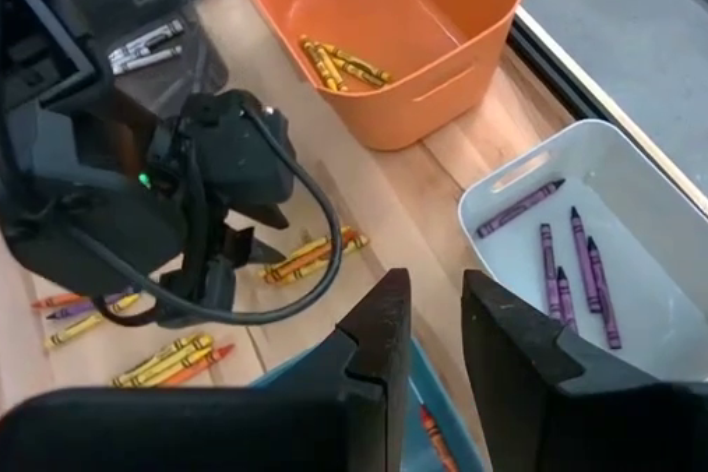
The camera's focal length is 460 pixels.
Test item: indicate whether the white bin at (627, 249) is located left or right of the gripper.
right
Along the gripper's axis, how far is the white bin at (627, 249) ahead of the jaws? Give it in cm. Leave out the unit.
24.6
